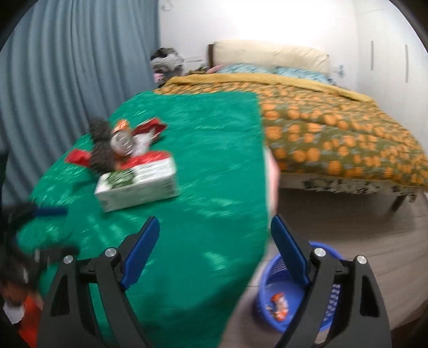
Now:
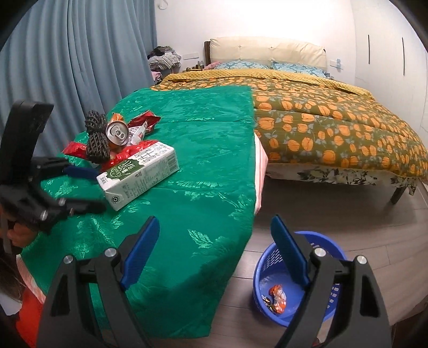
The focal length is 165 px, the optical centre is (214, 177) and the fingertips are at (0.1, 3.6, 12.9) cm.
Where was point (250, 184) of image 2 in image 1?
[263, 202]
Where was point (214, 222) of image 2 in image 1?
[226, 242]
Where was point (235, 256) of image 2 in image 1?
[246, 275]
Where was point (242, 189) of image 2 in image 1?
[254, 207]
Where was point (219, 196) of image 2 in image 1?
[232, 215]
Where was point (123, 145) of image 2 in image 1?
[129, 154]
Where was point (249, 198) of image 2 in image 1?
[262, 218]
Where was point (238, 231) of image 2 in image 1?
[250, 251]
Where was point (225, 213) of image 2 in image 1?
[238, 232]
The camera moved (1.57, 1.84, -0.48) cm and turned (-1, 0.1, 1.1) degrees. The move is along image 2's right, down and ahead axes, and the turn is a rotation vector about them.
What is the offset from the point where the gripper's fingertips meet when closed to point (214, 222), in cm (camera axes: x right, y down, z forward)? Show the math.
Same point in image 1: (226, 242)
Lens distortion: too large to triangulate
Depth by eye ≈ 17.3 cm
Right of the camera ≈ 0.0 cm
Down from the camera ≈ 4.9 cm
From the fingertips = (right, down, depth) - fingertips = (0.0, 4.9, 17.3) - (0.1, 3.6, 12.9) = (-0.1, 1.3, 4.4) cm
If I closed now, would that point be between the fingertips? no
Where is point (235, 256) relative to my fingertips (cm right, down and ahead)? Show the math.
Same point in image 1: (246, 275)
Lens distortion: too large to triangulate
Depth by eye ≈ 15.9 cm
Right of the camera ≈ 2.3 cm
Down from the camera ≈ 8.4 cm
From the fingertips = (right, down, depth) - fingertips = (2.3, 8.4, 15.9) - (0.1, 3.6, 12.9) = (2.2, 4.8, 3.0) cm
If I closed now, would that point be between the fingertips? no
